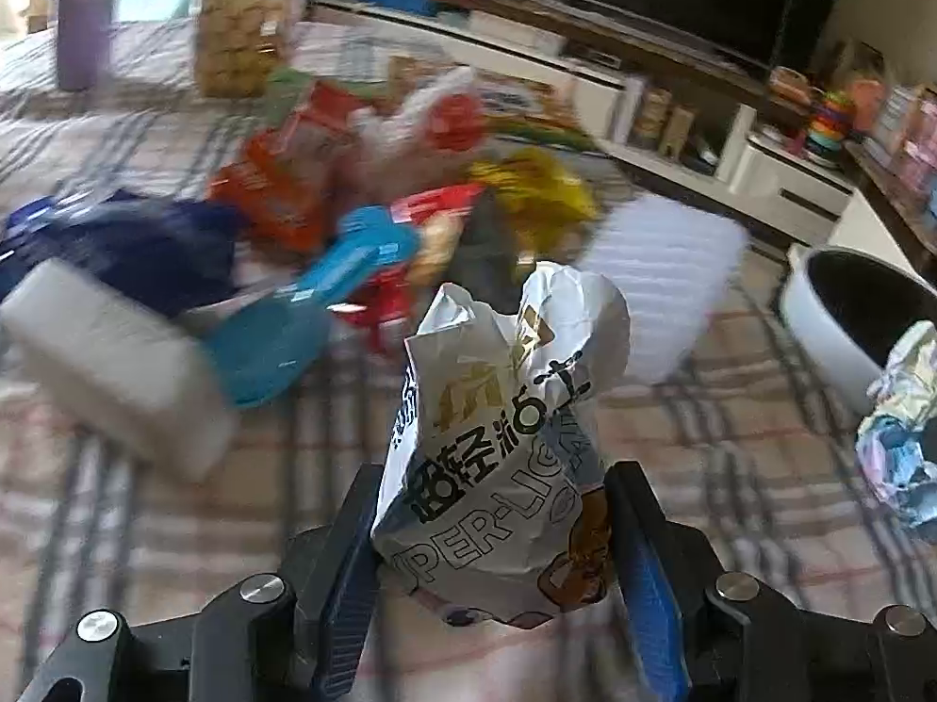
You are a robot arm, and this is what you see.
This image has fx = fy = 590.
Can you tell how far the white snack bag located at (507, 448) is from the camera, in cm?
9.9 cm.
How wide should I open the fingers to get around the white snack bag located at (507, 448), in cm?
3.7 cm.
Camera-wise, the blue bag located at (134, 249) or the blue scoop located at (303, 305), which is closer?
The blue bag.
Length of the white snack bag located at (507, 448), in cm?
5.8 cm.
